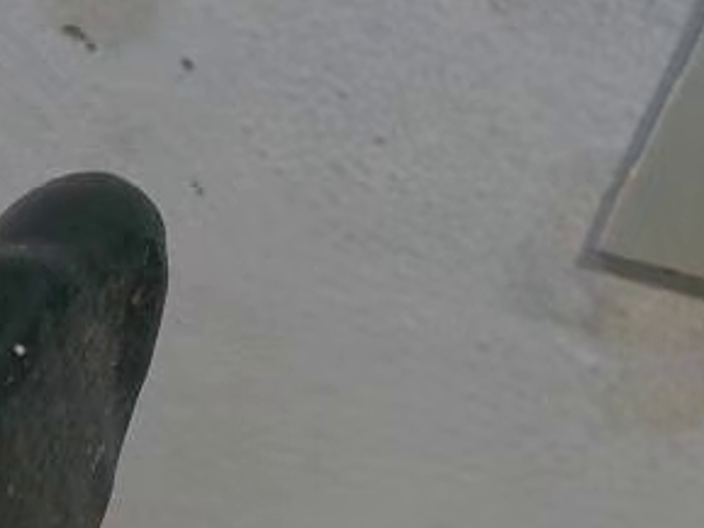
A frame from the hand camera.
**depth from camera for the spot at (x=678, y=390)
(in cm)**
Roughly 30.1 centimetres.

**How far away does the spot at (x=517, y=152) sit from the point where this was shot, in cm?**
Roughly 26.2 centimetres.

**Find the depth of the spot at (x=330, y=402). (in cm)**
Roughly 29.7 centimetres.

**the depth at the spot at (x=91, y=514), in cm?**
Roughly 8.9 centimetres.

